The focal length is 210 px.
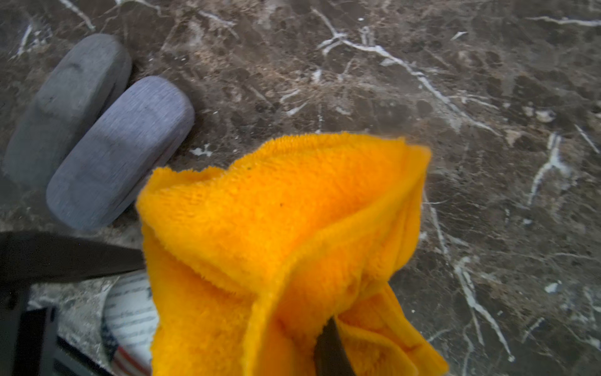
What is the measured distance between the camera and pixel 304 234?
0.229 feet

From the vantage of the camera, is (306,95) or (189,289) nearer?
(189,289)

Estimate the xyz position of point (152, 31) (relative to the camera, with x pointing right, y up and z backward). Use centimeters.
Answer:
(-17.4, 17.2, -24.9)

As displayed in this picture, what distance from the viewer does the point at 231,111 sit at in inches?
8.98

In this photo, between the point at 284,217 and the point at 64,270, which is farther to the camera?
the point at 64,270

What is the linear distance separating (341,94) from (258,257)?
0.20m

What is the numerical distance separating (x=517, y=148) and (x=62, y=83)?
45.0 cm

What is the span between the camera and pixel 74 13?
262mm

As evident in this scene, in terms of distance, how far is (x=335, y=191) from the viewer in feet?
0.24

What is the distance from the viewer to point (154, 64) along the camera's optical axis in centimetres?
24.4

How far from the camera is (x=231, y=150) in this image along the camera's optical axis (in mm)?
223

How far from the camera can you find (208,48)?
24.0 cm

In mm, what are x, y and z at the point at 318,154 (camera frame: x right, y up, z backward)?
(7, 11, -77)

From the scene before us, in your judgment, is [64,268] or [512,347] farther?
[512,347]

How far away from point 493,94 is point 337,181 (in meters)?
0.24

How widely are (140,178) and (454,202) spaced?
1.004 feet

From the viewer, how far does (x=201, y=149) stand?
0.23 metres

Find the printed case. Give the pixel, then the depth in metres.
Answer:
(130, 312), 0.118 metres

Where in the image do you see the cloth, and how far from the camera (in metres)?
(293, 211), 0.071 metres
